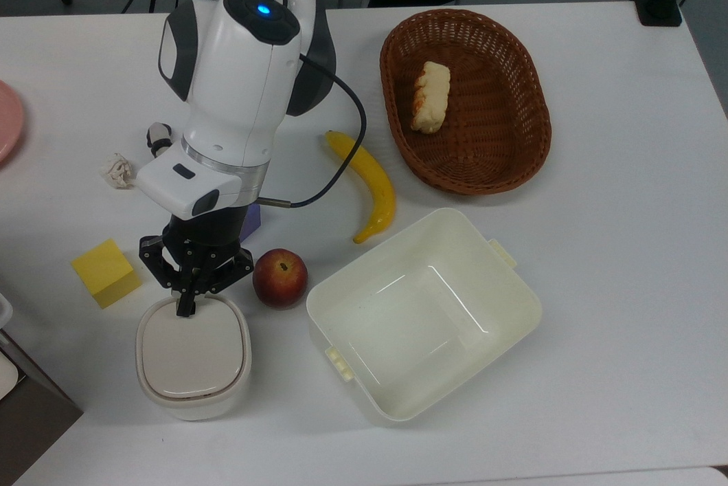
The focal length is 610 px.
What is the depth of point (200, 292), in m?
0.690
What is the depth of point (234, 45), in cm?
49.7
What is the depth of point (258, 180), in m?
0.586
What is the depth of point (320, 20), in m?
0.630
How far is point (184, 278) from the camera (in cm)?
66.7
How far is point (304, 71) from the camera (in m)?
0.614
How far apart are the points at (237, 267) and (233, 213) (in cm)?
9.3
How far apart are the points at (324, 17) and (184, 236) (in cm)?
26.8
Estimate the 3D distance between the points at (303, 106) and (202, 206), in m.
0.175
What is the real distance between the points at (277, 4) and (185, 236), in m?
0.237
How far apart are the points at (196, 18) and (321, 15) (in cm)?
14.0
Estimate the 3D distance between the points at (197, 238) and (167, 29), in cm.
20.3
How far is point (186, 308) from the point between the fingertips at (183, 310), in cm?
1.3
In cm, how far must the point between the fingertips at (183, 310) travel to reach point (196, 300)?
2.9
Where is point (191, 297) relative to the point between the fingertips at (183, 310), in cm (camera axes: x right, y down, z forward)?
1.5, -1.8, -2.7
